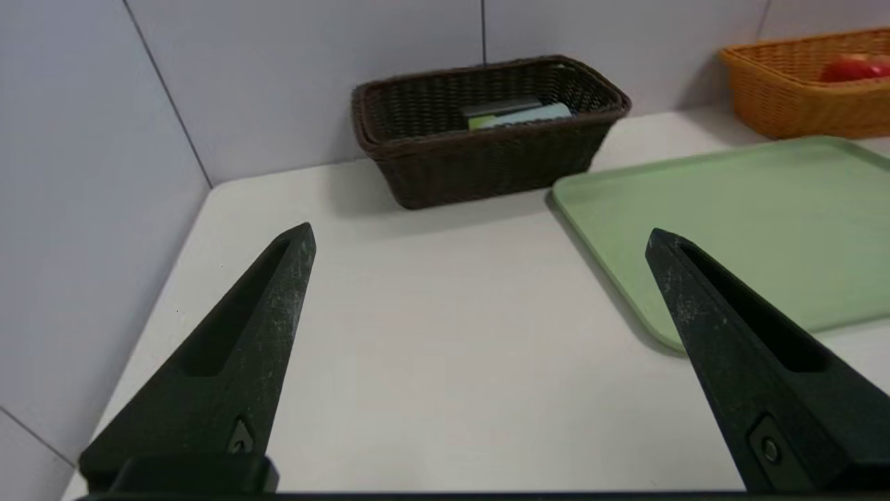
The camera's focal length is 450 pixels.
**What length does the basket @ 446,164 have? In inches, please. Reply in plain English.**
At full length, the basket @ 446,164 measures close to 10.8 inches.

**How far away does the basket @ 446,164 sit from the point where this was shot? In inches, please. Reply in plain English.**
The basket @ 446,164 is at a depth of 18.5 inches.

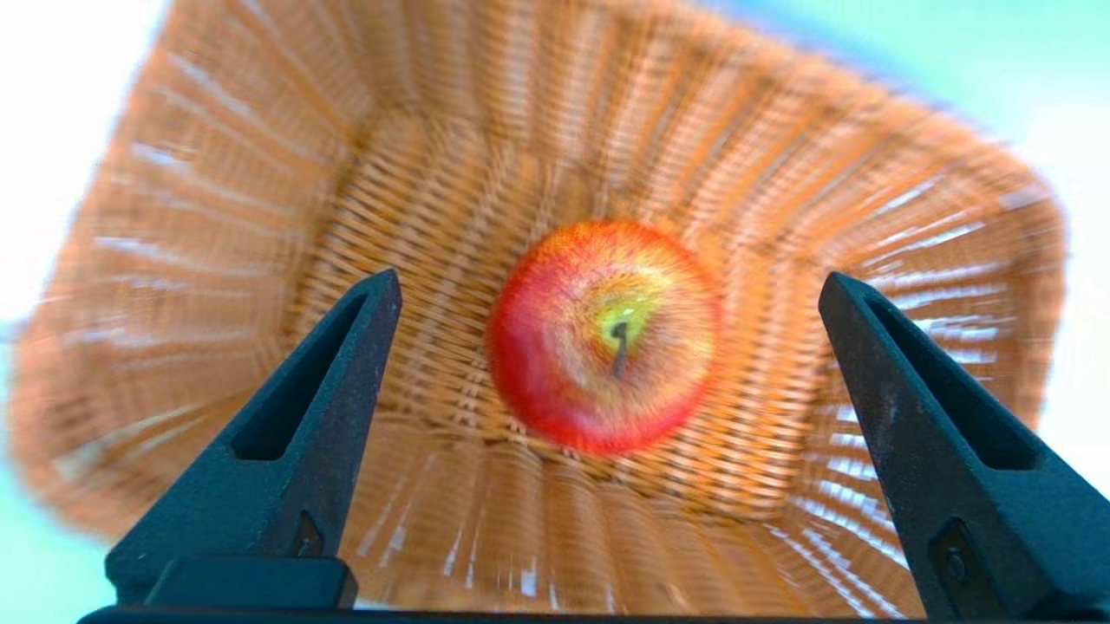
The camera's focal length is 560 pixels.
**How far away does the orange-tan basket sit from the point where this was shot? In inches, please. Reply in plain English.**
The orange-tan basket is at a depth of 9.2 inches.

